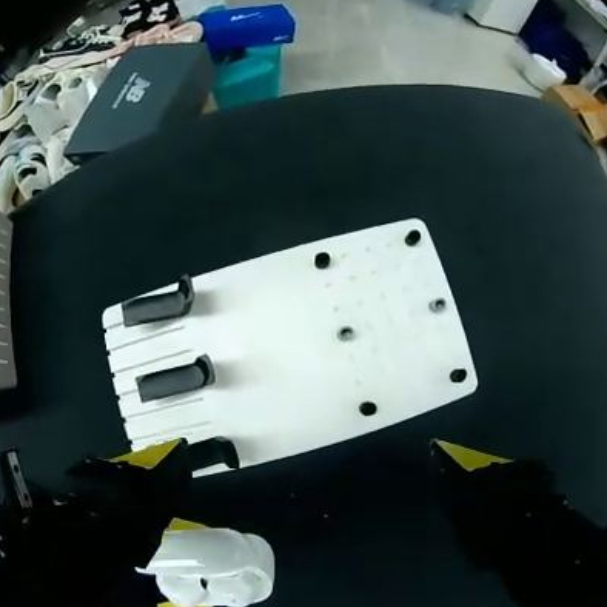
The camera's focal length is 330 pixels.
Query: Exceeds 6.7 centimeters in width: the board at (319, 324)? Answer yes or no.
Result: yes
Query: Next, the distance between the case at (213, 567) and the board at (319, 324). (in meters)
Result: 0.190 meters
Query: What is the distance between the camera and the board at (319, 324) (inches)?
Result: 9.9 inches
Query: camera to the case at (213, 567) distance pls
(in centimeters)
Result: 8.7 centimeters
